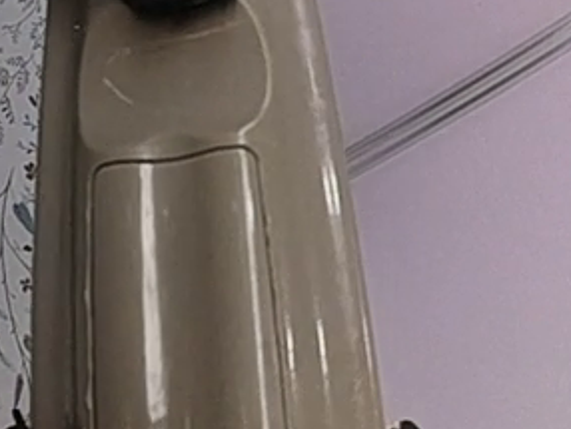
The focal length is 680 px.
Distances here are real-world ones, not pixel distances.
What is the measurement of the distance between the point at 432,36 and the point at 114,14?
798 mm

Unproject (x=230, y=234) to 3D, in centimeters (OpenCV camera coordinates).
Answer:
(-0.7, 0.3, 9.0)

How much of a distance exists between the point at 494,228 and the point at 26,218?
54.1cm

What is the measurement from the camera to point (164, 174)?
9.4 cm

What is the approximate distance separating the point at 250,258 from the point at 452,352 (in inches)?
28.13

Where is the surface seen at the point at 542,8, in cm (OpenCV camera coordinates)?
(34.4, -25.8, 82.8)

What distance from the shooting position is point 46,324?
0.302 ft

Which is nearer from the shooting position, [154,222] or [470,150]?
[154,222]

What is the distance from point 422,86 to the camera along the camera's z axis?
0.909 meters

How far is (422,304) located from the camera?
814 millimetres

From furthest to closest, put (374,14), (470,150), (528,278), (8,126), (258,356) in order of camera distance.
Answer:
(470,150), (374,14), (528,278), (8,126), (258,356)

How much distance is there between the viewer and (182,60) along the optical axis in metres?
0.101

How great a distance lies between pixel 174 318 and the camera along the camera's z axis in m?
0.086

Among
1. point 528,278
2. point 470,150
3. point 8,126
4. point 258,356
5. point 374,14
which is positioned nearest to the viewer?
point 258,356

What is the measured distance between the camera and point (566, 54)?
85.1cm

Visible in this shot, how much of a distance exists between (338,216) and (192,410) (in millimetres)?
35

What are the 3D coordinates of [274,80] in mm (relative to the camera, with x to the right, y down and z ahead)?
(-2, -20, 100)

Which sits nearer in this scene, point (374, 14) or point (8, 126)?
point (8, 126)

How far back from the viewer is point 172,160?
0.094 m

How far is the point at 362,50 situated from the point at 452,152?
7.25 inches

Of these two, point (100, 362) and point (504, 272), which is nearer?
point (100, 362)

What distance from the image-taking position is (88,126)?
0.098 m
